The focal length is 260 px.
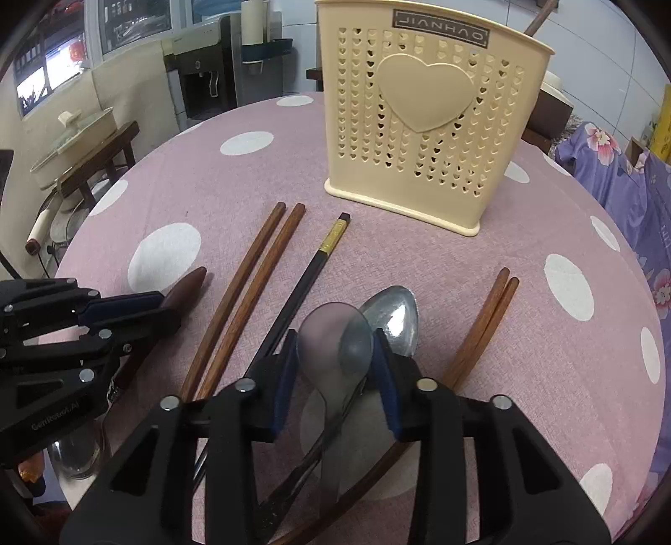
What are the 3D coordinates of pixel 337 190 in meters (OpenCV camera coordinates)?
(0.002, -0.066, 0.205)

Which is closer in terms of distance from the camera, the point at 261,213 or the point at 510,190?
the point at 261,213

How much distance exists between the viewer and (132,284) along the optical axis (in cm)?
14.8

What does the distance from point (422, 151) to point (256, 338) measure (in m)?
0.153

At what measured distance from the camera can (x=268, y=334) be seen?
0.129m

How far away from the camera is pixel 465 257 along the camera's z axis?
16.9cm

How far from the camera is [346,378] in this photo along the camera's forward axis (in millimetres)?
105

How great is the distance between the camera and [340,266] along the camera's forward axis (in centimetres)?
16.2

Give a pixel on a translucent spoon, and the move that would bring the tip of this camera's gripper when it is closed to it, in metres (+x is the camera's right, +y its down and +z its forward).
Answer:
(335, 343), offset (-0.001, -0.004, -0.017)

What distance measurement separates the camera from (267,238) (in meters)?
0.173

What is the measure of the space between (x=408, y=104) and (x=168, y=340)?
20.0 cm

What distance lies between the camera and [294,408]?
0.358ft

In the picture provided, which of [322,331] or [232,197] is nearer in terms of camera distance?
[322,331]

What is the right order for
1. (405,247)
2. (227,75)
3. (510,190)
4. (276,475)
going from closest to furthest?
(276,475) → (405,247) → (510,190) → (227,75)

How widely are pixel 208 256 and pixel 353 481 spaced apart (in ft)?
0.532

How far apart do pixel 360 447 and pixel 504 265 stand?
0.159m

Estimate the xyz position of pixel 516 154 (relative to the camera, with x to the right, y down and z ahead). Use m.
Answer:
(0.293, -0.189, 0.310)

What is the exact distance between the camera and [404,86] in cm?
11.9
